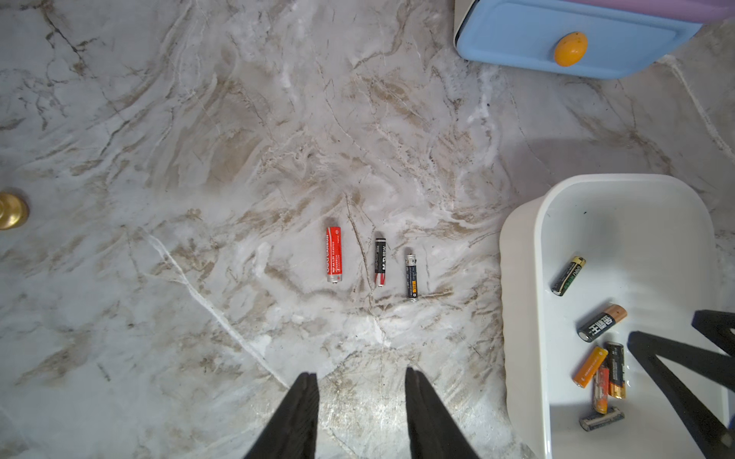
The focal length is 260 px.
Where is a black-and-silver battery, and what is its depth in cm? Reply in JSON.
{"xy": [412, 276], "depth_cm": 24.5}
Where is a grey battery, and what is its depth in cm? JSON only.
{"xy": [600, 418], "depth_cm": 26.0}
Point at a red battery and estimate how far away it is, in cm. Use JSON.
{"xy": [334, 254], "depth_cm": 23.4}
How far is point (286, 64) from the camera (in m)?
0.251
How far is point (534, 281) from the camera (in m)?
0.199
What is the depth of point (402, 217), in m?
0.256
